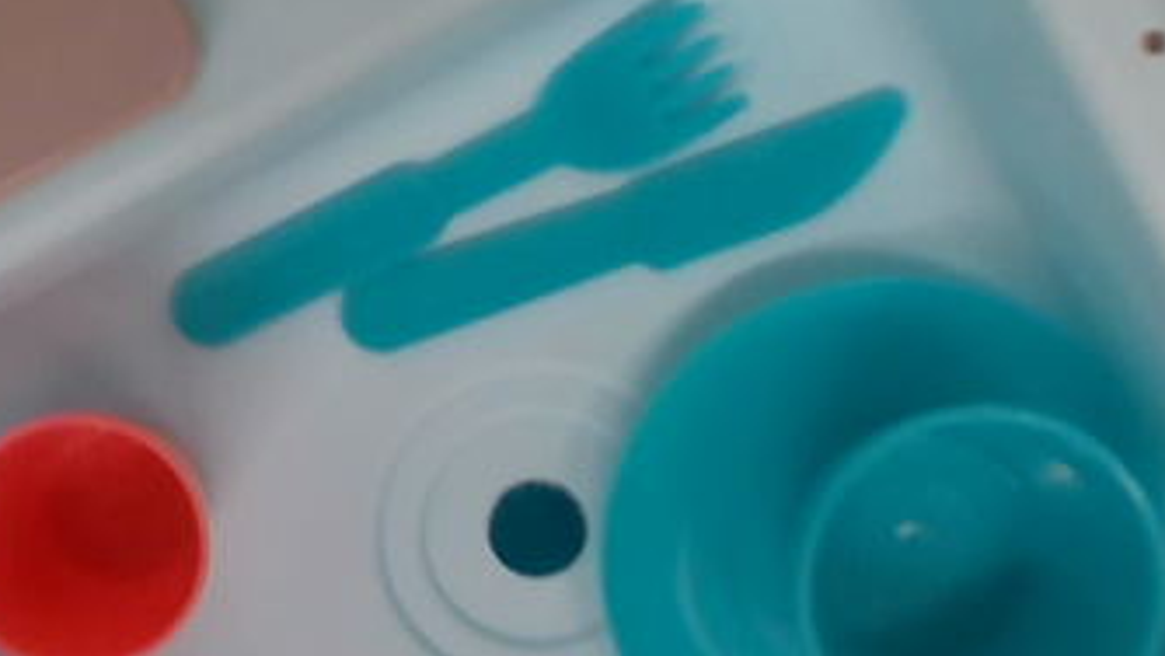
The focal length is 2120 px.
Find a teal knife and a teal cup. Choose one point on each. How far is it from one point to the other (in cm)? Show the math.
Teal knife: at (716, 200), depth ≈ 37.7 cm
Teal cup: at (981, 549), depth ≈ 37.5 cm
Difference in the image plane ≈ 7.7 cm
Depth difference = 37.7 − 37.5 = 0.2 cm
Distance = √(difference in the image plane² + depth difference²) = √(7.7² + 0.2²) = 7.7 cm
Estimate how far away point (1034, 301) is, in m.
0.373
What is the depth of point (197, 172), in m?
0.328
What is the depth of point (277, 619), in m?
0.385
